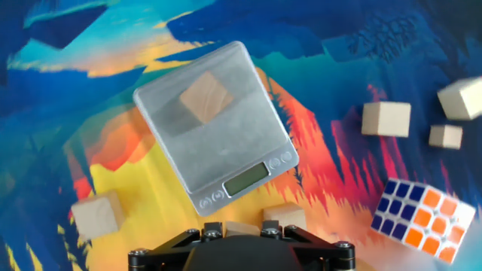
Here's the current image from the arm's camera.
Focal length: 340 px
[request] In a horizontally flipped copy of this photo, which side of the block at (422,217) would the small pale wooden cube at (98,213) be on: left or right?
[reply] right
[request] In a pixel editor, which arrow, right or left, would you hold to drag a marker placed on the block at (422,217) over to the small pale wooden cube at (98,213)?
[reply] left
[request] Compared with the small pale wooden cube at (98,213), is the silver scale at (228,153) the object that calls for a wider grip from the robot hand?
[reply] yes
